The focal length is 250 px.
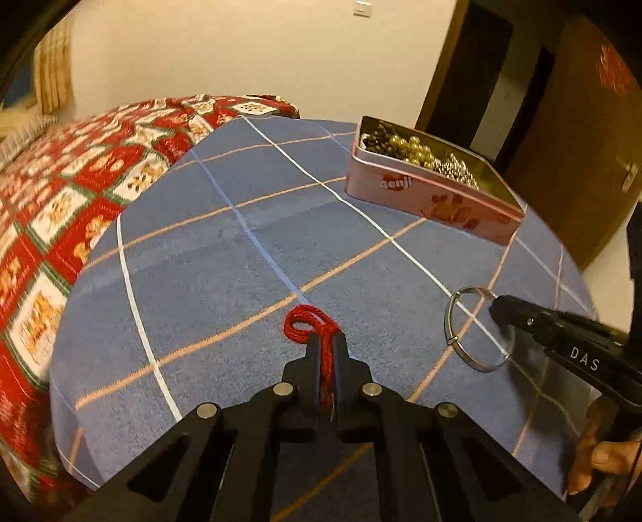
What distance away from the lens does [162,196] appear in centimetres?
16.9

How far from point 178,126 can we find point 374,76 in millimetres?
1183

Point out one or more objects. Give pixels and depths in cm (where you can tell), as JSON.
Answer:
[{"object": "round table", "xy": [240, 249], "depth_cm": 15.5}, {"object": "silver bangle", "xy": [473, 329]}, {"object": "red cord", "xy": [308, 321]}]

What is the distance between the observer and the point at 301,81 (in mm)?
1040

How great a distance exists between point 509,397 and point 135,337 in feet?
0.757

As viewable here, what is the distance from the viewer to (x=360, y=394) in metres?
0.075

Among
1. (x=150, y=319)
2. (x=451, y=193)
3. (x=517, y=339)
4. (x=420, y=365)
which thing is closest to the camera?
(x=150, y=319)

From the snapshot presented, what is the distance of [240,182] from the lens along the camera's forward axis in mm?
199

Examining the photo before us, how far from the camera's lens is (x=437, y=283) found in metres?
0.171

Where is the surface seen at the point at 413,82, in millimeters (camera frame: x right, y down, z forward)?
(471, -1026, 937)

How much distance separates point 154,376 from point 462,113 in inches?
128.10

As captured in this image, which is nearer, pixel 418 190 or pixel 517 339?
pixel 517 339

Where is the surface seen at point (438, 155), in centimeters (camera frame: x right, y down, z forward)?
(16.7, -17.7, 30.2)

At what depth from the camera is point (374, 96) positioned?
1.056m

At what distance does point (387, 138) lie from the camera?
0.257m

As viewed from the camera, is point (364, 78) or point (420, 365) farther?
point (364, 78)

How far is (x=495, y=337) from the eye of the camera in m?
0.147

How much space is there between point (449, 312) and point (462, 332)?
0.69 inches
